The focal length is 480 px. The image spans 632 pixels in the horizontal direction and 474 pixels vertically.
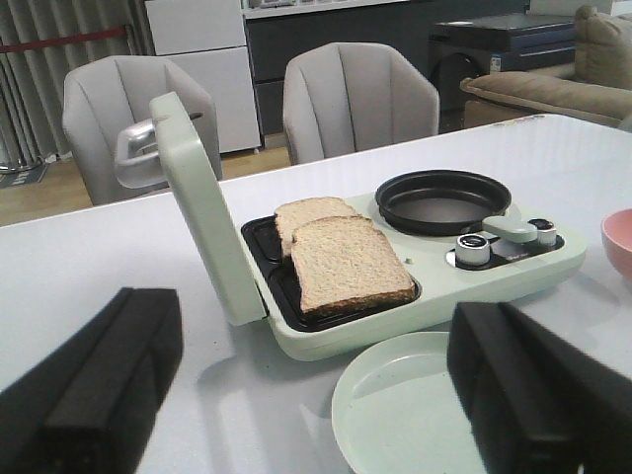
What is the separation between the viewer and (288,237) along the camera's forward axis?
0.550 m

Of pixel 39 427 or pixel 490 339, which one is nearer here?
pixel 39 427

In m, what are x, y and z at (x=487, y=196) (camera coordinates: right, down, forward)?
(0.221, -0.025, 0.631)

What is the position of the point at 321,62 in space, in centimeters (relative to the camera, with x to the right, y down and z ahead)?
(1.3, -44.8, 143.0)

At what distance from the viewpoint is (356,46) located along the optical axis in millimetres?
1465

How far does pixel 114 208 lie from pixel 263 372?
53.3cm

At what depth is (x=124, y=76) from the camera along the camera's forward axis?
162.8cm

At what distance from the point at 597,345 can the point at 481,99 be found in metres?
1.548

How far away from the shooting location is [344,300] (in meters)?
0.437

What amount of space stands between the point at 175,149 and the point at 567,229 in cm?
43.5

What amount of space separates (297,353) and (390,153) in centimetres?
64.5

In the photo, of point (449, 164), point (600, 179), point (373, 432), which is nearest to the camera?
point (373, 432)

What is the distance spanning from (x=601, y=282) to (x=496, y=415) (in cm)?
55.1

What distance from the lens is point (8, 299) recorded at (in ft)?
2.075

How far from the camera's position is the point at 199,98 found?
1.640 metres

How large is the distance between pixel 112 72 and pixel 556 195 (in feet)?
4.666

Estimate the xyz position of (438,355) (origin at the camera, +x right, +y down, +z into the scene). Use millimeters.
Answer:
(115, 133, 457)

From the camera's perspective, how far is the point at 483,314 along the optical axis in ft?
0.327

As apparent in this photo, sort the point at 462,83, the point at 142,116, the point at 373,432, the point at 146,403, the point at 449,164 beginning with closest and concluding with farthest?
1. the point at 146,403
2. the point at 373,432
3. the point at 449,164
4. the point at 142,116
5. the point at 462,83

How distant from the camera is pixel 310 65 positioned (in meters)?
1.415

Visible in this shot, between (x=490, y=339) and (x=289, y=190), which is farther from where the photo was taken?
(x=289, y=190)

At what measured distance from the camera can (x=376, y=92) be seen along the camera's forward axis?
1.458 m

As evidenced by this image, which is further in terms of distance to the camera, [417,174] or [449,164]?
[449,164]
